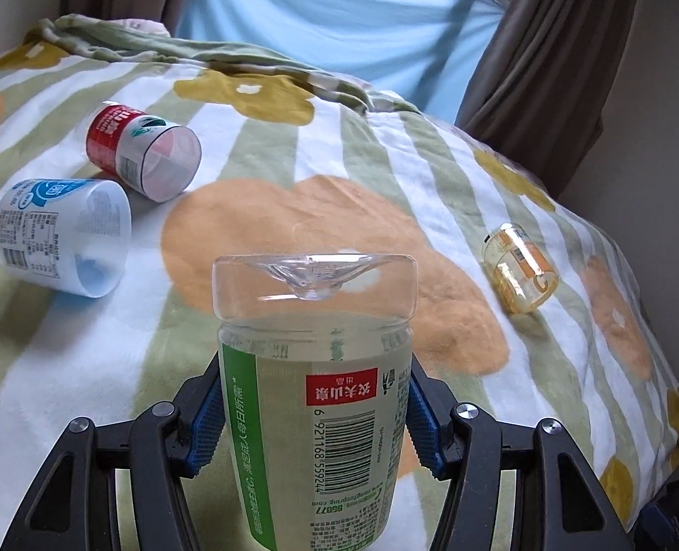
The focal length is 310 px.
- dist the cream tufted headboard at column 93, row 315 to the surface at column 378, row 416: not found
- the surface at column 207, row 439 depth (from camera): 7.5 cm
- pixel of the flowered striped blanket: column 367, row 158
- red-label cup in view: yep
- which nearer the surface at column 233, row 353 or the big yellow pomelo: not found
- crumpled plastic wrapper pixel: not in the image
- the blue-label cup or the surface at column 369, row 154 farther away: the surface at column 369, row 154
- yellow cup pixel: column 521, row 272
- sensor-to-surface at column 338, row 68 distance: 87.0 cm
